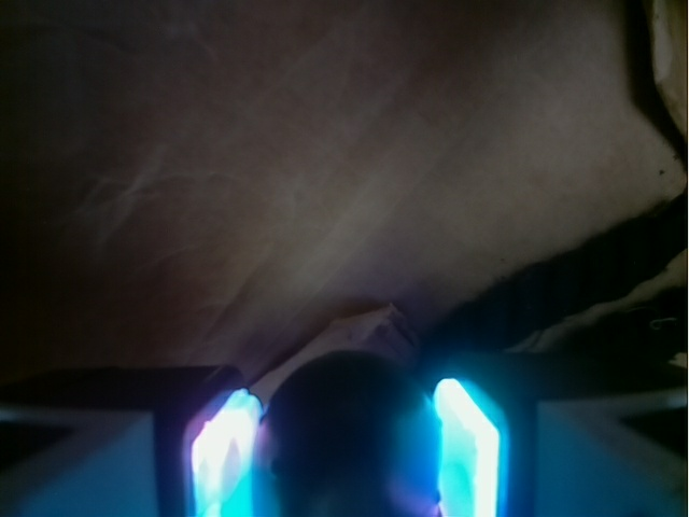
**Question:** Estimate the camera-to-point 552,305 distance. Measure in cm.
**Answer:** 10.8 centimetres

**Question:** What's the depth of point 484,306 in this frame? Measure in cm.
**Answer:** 11.4 centimetres

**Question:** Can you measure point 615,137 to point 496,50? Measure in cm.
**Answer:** 4.3 centimetres

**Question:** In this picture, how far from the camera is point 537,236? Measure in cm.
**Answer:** 10.6 centimetres

